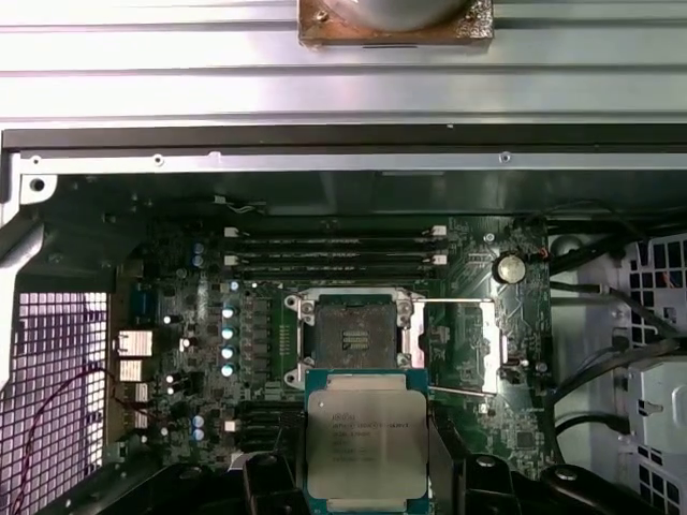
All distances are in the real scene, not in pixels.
The spot at (357, 372) lies at a distance from the spot at (292, 265) of about 17cm.
The spot at (357, 372) sits 16cm from the camera.
How much farther the spot at (411, 311) is than the spot at (70, 144) from the camera: 14cm.
The spot at (400, 47) lies at roughly 35cm from the camera.
Checking the spot at (74, 485) against the spot at (292, 265), the one with less depth is the spot at (74, 485).
In camera coordinates, the spot at (244, 83) has a depth of 34cm.
The 3D distance between the spot at (70, 144) and the spot at (74, 485) comes to 20cm.
